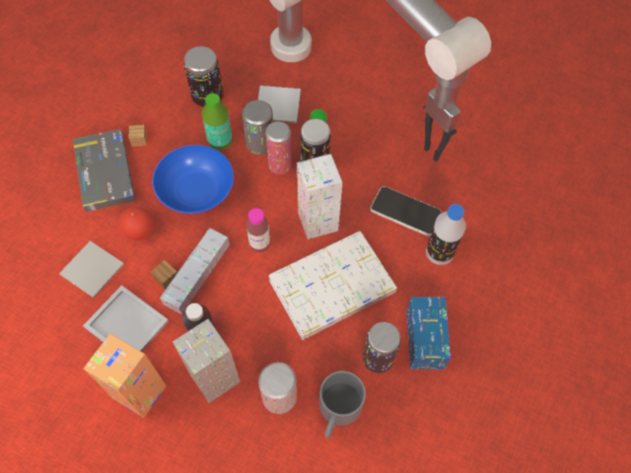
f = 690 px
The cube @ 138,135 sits 5.1 feet from the camera.
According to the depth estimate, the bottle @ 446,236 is 4.4 feet from the camera.
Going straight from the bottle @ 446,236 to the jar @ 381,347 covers 0.9 feet.
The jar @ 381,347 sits 4.1 feet from the camera.
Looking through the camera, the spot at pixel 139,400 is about 4.1 feet away.
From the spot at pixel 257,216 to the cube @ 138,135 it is 1.3 feet.
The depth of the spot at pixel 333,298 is 4.6 feet.
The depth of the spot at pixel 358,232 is 4.8 feet.
